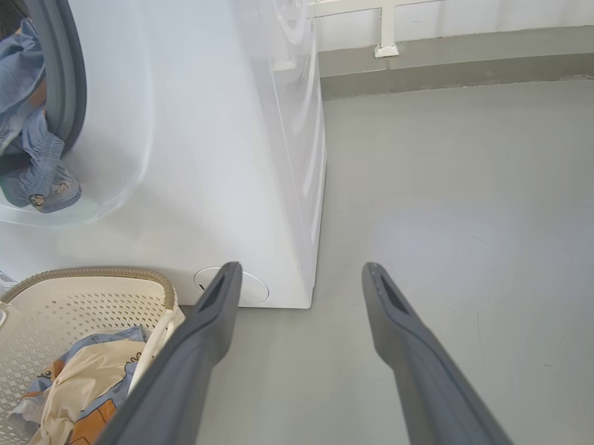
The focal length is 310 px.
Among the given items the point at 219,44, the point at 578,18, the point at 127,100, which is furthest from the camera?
the point at 578,18

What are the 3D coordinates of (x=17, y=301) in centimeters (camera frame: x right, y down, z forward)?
(-40.4, 11.4, 41.6)

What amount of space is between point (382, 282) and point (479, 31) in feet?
4.00

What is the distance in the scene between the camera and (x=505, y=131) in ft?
2.32

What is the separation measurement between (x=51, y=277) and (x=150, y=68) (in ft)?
1.26

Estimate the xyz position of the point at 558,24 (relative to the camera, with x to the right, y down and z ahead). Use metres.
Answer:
(0.821, -0.623, 0.912)

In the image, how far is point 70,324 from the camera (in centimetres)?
47.9

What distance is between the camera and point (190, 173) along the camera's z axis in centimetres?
28.4

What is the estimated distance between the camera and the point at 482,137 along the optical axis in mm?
709

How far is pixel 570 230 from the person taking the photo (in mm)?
504

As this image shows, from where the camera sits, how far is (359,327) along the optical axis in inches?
17.63

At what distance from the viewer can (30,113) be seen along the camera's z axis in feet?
0.88

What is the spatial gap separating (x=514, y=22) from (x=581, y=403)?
1090 mm

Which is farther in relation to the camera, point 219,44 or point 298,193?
point 298,193

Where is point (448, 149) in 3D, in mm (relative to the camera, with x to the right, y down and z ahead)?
(348, -167, 699)

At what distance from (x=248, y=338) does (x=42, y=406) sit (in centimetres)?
27.5

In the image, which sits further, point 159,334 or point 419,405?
point 159,334

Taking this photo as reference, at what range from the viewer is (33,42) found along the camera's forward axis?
0.29 metres

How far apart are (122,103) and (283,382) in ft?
1.25

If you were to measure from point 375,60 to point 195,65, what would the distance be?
84.1 centimetres

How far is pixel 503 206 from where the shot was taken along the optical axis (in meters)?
0.56

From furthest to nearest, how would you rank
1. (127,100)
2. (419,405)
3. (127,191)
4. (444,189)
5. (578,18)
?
(578,18)
(444,189)
(127,191)
(127,100)
(419,405)

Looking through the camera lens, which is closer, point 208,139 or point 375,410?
point 208,139
